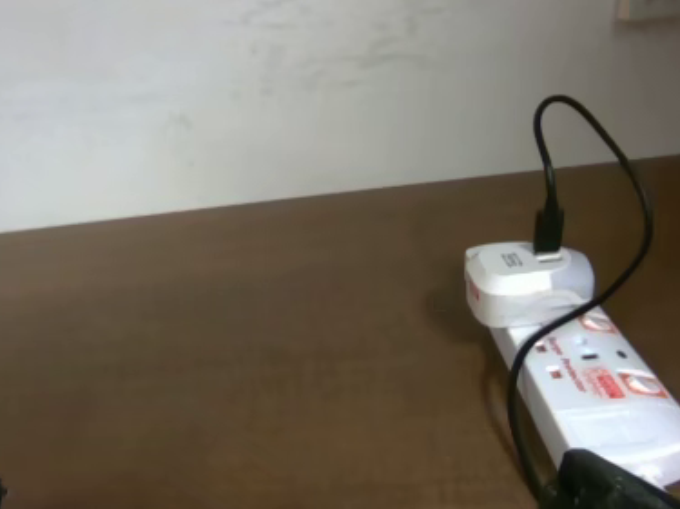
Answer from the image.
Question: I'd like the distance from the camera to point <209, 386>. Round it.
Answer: It's about 37 centimeters away.

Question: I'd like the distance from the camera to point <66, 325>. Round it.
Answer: It's about 44 centimeters away.

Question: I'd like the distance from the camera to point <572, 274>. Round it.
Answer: It's about 36 centimeters away.

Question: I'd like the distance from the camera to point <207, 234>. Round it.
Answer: It's about 56 centimeters away.

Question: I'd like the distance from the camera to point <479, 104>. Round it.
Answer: It's about 60 centimeters away.

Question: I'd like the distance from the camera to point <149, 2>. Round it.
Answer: It's about 52 centimeters away.

